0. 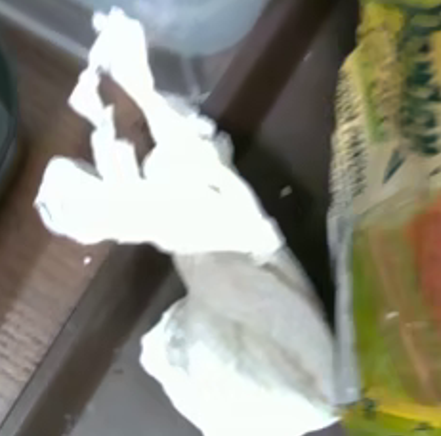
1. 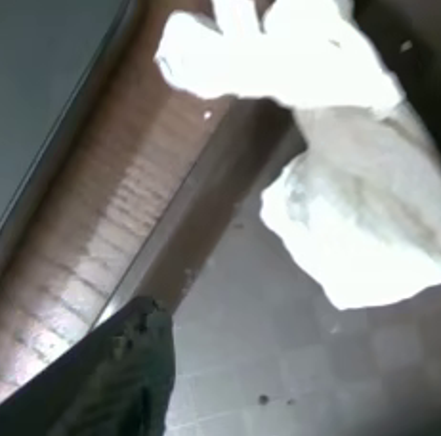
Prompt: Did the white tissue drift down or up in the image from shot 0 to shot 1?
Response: up

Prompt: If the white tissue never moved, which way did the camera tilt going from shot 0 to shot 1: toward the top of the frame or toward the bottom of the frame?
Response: toward the bottom of the frame

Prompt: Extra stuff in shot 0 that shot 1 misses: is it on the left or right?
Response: right

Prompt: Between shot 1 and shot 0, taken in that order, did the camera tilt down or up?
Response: up

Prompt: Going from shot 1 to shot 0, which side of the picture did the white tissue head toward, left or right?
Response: left

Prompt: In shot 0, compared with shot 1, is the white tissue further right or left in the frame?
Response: left

